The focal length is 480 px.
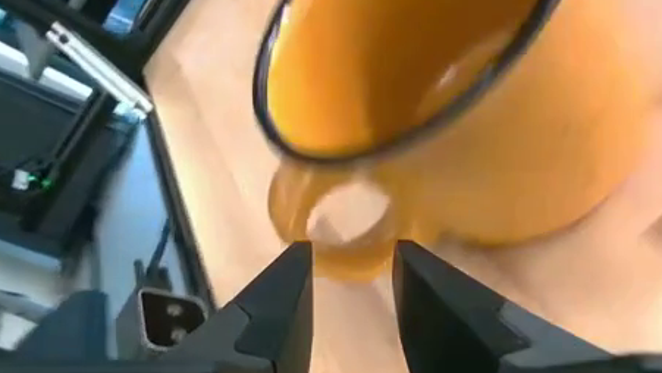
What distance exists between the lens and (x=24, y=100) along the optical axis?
267.2cm

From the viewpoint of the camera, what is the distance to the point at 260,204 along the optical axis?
12.78 inches

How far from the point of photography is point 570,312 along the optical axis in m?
0.166

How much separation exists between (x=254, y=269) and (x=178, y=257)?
76 millimetres

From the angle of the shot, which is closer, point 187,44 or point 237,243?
point 237,243

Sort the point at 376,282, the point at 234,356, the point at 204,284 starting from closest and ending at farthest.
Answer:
the point at 234,356 < the point at 376,282 < the point at 204,284

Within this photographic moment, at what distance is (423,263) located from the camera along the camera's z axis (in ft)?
0.301

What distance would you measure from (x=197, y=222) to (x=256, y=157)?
0.246ft

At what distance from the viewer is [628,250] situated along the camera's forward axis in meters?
0.161

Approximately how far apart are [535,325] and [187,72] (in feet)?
1.688

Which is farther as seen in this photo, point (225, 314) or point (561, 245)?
point (561, 245)

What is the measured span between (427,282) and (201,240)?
301mm

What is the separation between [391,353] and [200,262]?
185 millimetres

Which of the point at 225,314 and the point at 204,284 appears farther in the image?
the point at 204,284

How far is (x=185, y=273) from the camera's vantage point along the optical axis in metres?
0.327

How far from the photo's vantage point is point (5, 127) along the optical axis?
259.6 centimetres

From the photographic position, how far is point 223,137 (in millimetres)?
403

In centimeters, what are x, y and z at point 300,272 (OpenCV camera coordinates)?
(-0.6, 1.5, 8.6)

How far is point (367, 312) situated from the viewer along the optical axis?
0.228 meters

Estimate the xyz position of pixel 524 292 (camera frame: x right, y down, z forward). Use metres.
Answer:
(0.071, 0.039, 0.178)

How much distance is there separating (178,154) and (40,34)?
0.779 ft

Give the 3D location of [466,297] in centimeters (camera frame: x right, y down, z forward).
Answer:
(2.1, 1.7, 7.6)

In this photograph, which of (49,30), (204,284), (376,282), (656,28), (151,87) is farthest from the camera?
(151,87)
